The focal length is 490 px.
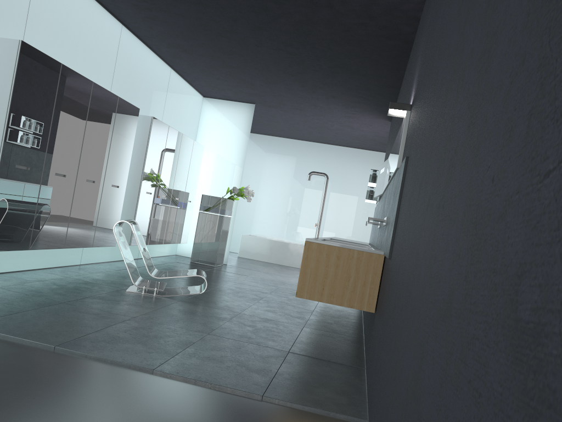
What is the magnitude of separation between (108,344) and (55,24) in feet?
14.1

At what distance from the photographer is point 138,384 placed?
3.18 meters

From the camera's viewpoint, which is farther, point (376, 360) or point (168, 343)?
point (168, 343)

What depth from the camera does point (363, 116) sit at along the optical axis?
1065 centimetres

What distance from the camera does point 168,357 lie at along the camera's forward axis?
12.4 ft

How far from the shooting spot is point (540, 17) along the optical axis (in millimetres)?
941

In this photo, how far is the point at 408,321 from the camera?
6.90 ft

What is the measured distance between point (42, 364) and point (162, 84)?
6.98 meters

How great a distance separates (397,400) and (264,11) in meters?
5.42

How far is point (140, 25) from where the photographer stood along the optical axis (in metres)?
7.46

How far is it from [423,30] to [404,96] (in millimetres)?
1699

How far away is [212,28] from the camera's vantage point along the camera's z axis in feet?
23.2

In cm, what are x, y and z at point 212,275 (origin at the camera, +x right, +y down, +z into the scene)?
(-127, 100, 902)

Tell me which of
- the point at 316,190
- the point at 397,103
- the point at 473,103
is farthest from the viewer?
the point at 316,190

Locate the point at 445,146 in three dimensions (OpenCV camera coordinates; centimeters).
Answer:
(64, -29, 190)

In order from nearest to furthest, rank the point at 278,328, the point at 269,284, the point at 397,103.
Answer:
the point at 397,103 → the point at 278,328 → the point at 269,284

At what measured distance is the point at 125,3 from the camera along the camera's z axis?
6691 mm

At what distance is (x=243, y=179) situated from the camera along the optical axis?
49.9 ft

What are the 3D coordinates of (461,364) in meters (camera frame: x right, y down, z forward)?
(0.40, 0.31, 1.08)

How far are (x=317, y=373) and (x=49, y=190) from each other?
155 inches

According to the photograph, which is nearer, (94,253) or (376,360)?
(376,360)

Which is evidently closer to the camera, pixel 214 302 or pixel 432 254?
pixel 432 254

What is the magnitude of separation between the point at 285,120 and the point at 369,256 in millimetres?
8660
